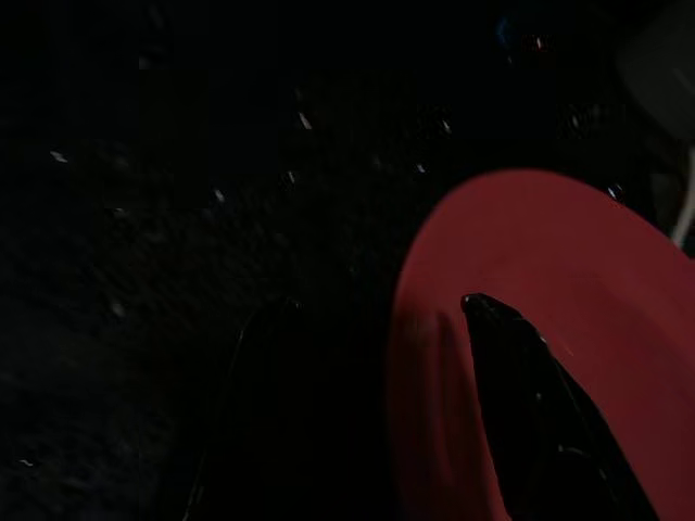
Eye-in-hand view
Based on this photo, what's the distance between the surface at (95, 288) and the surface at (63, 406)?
around 1.2 inches
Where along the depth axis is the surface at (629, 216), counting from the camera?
around 8.0 inches
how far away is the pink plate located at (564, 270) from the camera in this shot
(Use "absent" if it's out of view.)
around 7.2 inches
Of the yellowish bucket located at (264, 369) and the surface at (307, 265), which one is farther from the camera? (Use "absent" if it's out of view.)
absent
